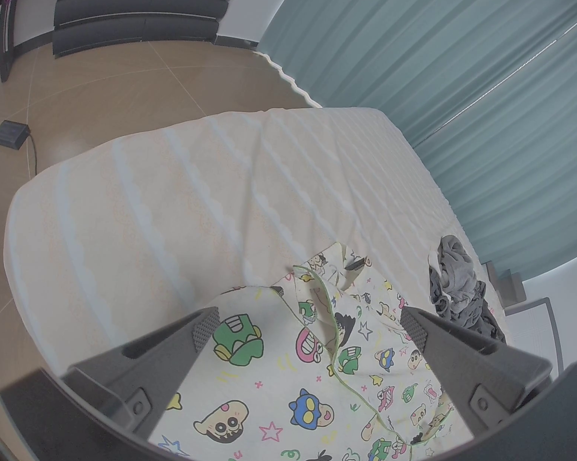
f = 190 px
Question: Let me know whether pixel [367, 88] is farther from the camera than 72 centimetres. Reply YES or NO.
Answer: YES

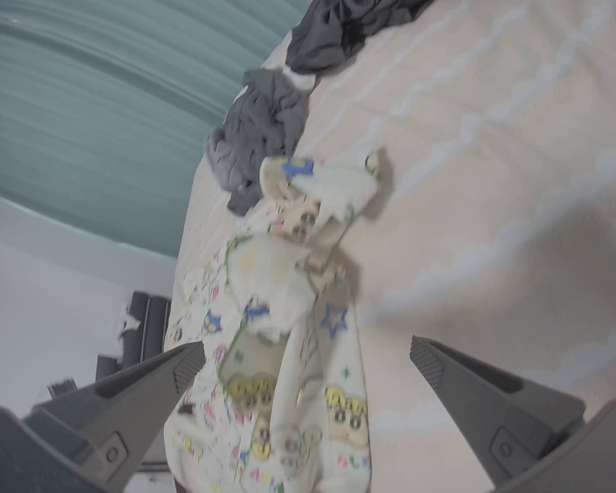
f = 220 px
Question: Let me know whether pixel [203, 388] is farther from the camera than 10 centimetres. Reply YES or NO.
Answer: YES

